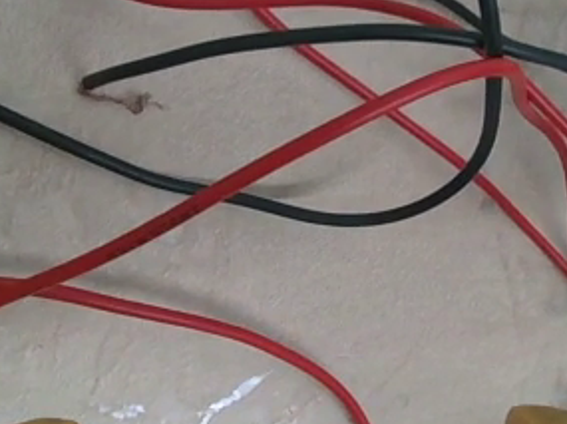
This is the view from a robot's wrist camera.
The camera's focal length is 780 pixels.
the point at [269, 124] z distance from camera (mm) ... 195
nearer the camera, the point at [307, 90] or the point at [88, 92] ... point at [88, 92]
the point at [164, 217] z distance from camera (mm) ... 175
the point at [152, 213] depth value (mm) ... 178
